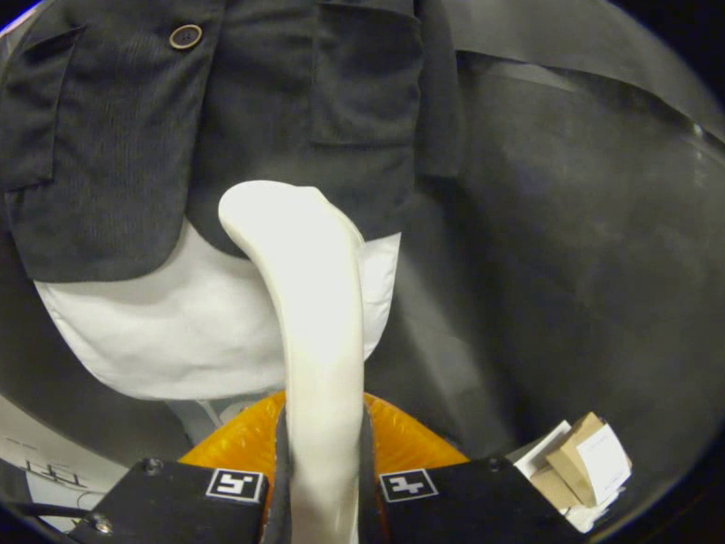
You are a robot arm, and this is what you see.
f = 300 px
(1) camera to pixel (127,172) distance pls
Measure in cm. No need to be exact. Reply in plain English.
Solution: It's roughly 12 centimeters from the lens.
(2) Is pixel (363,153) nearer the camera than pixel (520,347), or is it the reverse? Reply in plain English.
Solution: That would be pixel (363,153).
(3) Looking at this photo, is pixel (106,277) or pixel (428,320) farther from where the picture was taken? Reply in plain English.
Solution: My answer is pixel (428,320).
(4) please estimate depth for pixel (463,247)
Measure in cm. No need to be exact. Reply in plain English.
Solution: Roughly 56 centimeters from the viewpoint.
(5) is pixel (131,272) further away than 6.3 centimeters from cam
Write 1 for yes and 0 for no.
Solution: 1
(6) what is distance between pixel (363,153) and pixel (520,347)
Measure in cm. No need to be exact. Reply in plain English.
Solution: It comes to 51 centimeters.
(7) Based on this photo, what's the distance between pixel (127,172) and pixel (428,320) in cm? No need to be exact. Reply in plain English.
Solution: Approximately 66 centimeters.
